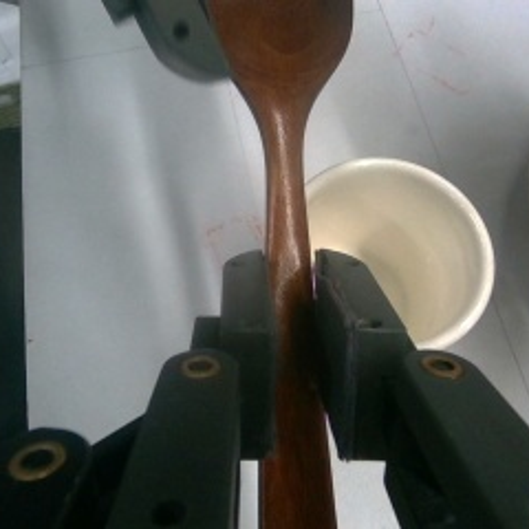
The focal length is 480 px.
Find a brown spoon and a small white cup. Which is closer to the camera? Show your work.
Brown spoon: pixel (283, 36), depth ~ 10.1 cm
Small white cup: pixel (391, 214), depth ~ 17.1 cm
Compare the depths: 10.1 < 17.1
Closer: brown spoon
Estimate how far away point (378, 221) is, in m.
0.177
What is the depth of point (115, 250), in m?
0.217
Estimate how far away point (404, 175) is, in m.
0.152
